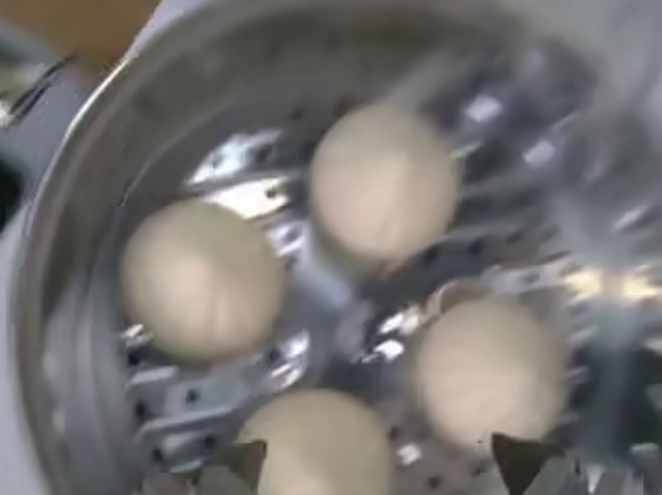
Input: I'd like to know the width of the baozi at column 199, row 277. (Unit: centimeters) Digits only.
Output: 7.1
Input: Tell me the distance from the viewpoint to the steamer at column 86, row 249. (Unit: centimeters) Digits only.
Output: 27.5
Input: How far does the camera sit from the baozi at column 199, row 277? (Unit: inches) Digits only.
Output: 10.3
